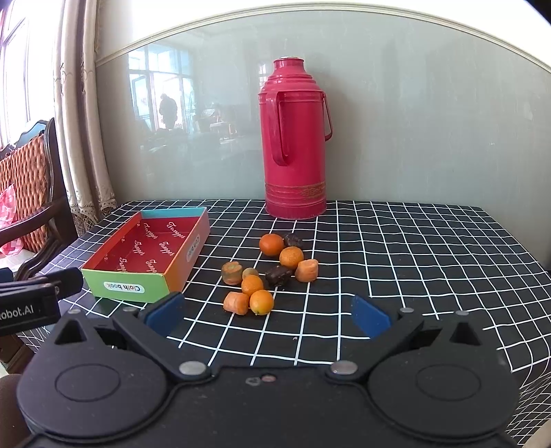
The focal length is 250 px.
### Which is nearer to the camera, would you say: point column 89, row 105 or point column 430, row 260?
Point column 430, row 260.

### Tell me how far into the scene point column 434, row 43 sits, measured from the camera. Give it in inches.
~17.1 inches.

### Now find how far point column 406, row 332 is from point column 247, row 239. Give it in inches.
~18.0 inches.

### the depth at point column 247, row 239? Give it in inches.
~20.4 inches.

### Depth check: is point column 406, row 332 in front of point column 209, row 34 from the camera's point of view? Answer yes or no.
Yes.

